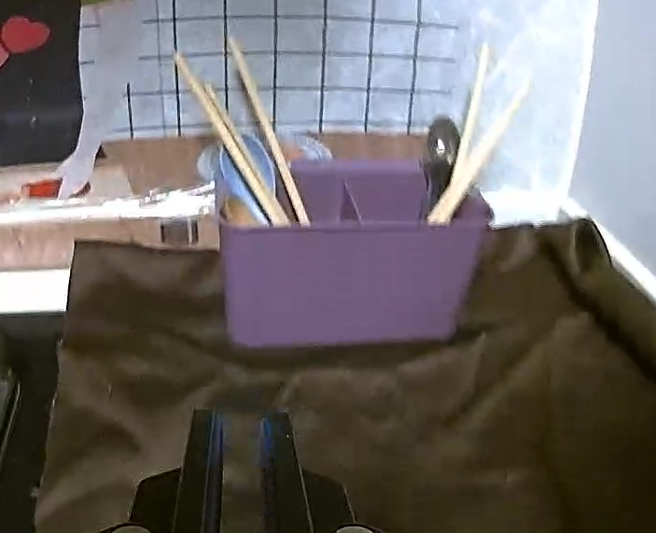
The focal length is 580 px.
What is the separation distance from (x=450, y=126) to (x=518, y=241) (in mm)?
161

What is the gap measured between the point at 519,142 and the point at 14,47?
0.47m

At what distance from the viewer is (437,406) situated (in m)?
0.37

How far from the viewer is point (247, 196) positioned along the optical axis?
1.312 ft

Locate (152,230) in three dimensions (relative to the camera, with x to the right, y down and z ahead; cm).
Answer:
(-15.4, -3.3, 49.0)

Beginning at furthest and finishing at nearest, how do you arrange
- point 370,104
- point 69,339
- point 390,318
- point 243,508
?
point 370,104, point 390,318, point 69,339, point 243,508

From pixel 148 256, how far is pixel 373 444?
253mm

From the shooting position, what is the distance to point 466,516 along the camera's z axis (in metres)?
0.30

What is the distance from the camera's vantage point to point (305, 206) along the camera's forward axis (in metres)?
0.43

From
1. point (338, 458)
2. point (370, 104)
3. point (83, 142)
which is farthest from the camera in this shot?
point (370, 104)

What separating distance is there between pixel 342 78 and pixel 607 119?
25.8cm

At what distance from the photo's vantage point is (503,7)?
1.524 feet

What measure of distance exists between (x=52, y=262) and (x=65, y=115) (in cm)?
13.8

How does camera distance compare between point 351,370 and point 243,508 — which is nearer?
point 243,508

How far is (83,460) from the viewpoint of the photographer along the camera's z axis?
0.29 meters

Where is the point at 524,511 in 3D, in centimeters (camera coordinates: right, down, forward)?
(11.9, 14.0, 30.1)

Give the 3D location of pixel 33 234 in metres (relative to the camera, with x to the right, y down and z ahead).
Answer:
(-0.264, -0.030, 0.469)

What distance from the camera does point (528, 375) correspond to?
1.304 ft

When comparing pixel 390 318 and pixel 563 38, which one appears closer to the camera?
pixel 390 318

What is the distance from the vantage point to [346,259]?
1.242ft

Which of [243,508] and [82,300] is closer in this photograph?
[243,508]

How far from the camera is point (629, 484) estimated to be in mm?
315

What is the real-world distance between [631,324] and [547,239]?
5.50 inches
